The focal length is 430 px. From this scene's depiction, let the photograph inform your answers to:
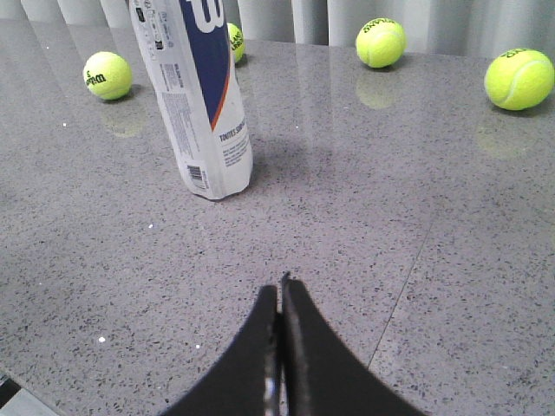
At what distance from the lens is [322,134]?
0.496 m

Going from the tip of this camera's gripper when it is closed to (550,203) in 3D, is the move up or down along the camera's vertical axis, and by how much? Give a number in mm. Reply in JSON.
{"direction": "up", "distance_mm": 28}

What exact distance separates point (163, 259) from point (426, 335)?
214 millimetres

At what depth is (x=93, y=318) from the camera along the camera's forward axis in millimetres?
325

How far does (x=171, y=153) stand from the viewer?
50.3cm

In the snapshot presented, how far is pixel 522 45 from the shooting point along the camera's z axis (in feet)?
1.946

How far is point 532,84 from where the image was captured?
1.470 feet

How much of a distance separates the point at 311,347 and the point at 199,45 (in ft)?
0.945

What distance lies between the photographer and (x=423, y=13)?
0.626m

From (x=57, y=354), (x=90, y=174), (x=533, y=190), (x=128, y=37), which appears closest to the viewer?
(x=57, y=354)

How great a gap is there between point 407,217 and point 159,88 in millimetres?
235

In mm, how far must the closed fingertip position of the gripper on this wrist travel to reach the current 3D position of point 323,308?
199

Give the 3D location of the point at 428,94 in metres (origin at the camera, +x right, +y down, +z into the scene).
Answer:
(0.195, -0.131, 0.543)

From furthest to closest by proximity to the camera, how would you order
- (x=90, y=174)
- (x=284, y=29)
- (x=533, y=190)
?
1. (x=284, y=29)
2. (x=90, y=174)
3. (x=533, y=190)

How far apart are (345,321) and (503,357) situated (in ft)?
0.319

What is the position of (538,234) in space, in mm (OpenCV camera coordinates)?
(206, 29, 338)

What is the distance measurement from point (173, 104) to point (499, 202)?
29.0 centimetres

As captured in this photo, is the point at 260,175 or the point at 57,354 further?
the point at 260,175

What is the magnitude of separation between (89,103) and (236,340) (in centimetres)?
64.5

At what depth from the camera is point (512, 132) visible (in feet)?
1.484

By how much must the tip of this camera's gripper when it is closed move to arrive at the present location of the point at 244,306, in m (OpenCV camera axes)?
(-0.025, 0.048, 0.199)

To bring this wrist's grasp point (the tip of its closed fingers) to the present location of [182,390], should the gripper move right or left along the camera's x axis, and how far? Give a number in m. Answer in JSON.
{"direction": "left", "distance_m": 0.061}

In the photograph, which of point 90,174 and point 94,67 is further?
point 94,67

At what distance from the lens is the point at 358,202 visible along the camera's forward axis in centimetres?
39.3

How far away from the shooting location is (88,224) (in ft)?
1.364

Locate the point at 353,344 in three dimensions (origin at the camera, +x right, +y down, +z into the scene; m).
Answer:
(0.052, 0.096, 0.282)

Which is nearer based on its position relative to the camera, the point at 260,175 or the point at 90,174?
the point at 260,175
